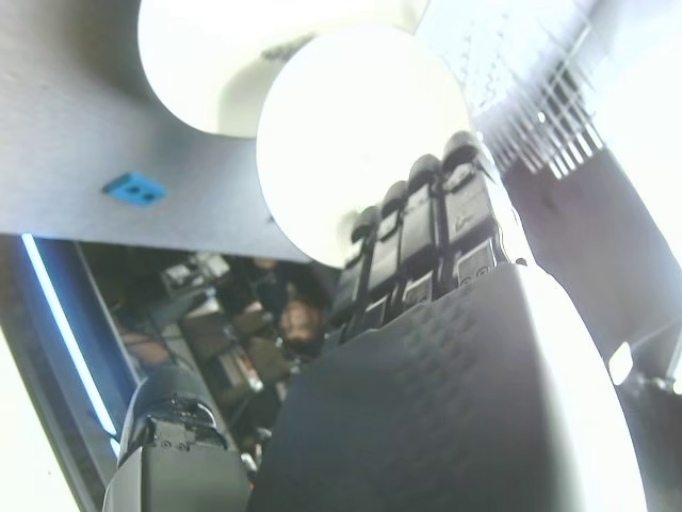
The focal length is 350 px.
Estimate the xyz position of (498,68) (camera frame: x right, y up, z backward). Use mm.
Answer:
(175, 269, -461)

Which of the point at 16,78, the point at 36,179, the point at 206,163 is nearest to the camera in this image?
the point at 16,78

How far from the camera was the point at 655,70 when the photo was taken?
453mm

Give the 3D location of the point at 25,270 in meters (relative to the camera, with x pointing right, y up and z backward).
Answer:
(-0.465, 0.003, -0.469)

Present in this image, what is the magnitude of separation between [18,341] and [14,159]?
0.343 m

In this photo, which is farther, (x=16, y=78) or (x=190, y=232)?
(x=190, y=232)

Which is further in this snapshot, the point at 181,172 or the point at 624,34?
the point at 624,34

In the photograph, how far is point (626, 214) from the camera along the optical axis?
1.872ft

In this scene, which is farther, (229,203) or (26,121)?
(229,203)

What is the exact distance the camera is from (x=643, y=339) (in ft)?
2.003

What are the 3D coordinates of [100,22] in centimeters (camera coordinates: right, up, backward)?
(-13.3, 12.5, -17.1)

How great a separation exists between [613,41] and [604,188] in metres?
0.219

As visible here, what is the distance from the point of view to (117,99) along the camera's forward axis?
0.218 metres

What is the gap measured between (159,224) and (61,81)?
0.683 ft

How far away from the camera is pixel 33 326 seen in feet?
1.474

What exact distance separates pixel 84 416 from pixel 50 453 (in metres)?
0.052

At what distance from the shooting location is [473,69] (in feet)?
1.406

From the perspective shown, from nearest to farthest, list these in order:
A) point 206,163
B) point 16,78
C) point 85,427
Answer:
point 16,78 → point 206,163 → point 85,427

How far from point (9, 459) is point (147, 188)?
1.184 feet

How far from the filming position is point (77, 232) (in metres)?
0.315

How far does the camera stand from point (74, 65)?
7.19 inches

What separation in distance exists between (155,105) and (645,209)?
2.161ft

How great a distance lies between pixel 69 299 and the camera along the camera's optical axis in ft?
1.694
